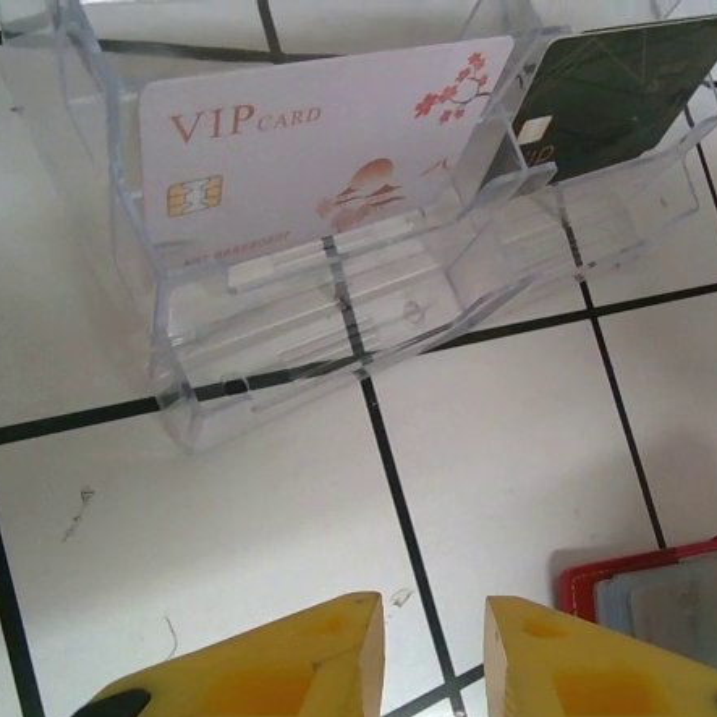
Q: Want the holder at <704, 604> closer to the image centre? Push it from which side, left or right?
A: right
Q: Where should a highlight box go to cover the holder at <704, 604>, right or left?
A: right
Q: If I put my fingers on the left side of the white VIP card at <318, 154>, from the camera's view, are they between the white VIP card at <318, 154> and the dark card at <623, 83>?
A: no
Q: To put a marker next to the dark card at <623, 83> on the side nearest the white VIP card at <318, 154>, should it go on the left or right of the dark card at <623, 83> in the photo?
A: left
